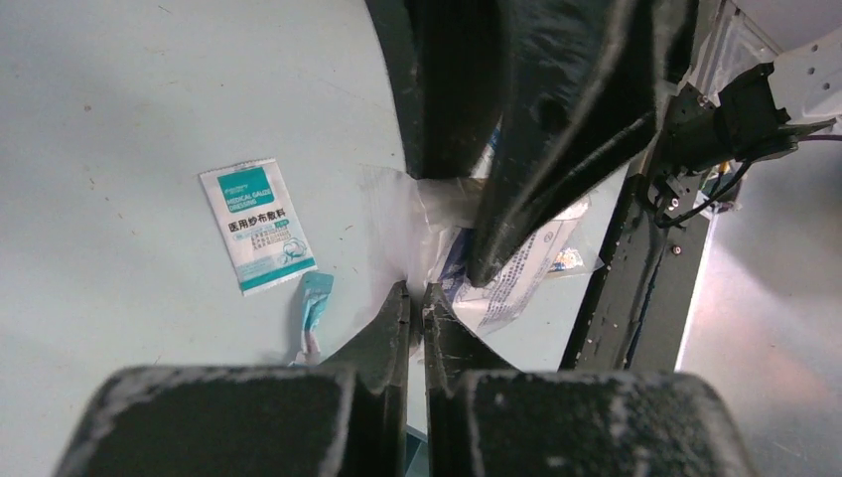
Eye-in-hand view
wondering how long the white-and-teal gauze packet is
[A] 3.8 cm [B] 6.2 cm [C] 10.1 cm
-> C
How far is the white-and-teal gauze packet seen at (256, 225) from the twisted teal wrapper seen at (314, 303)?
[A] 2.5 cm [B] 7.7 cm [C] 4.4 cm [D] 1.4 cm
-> B
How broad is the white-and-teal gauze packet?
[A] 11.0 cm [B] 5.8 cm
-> B
